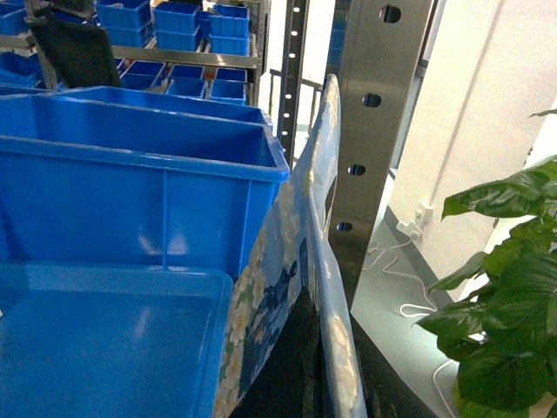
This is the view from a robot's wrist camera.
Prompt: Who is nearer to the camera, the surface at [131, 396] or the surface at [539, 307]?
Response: surface at [131, 396]

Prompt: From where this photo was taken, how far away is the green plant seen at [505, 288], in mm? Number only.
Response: 833

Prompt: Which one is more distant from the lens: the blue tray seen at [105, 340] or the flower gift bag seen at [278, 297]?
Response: blue tray

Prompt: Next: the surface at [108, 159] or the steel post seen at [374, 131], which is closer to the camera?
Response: steel post seen at [374, 131]

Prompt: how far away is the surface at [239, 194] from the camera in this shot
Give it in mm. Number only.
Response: 424

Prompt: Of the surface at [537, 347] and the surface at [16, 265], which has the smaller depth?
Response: surface at [16, 265]

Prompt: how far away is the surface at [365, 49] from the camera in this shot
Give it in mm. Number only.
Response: 214

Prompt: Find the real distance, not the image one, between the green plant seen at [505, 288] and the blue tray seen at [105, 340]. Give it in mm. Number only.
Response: 859

